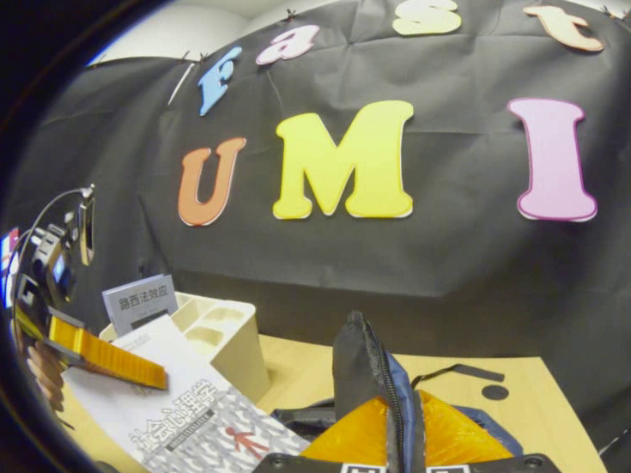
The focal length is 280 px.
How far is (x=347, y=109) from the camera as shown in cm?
67.4

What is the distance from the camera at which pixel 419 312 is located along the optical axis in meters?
0.566

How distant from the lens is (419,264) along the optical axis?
565 mm

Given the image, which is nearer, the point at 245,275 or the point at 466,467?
the point at 466,467

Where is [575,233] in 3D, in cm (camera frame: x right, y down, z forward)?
(50.0, -3.8, 38.8)

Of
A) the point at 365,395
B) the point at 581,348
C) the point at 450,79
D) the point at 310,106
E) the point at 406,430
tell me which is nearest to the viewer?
the point at 406,430

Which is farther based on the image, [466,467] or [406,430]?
[406,430]

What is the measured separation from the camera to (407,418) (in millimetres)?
90

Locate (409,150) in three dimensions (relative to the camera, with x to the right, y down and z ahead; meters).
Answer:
(0.193, -0.227, 0.589)

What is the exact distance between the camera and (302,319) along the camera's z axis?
0.709m

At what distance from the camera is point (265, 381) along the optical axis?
0.493 m

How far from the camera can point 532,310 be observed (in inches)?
17.49

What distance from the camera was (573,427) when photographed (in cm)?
20.0

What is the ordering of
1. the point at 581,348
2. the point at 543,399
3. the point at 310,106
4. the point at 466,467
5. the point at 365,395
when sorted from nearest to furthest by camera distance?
the point at 466,467
the point at 365,395
the point at 543,399
the point at 581,348
the point at 310,106

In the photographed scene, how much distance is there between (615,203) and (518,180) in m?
0.231

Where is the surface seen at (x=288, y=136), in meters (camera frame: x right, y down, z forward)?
(-0.091, -0.316, 0.753)

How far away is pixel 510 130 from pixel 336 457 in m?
0.662

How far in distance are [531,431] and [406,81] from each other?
894mm

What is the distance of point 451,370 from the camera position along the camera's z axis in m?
0.490

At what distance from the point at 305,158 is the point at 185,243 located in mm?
553

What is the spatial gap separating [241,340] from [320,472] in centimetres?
43.2

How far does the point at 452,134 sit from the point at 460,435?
63.1 centimetres

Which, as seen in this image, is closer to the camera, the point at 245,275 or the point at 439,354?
the point at 439,354
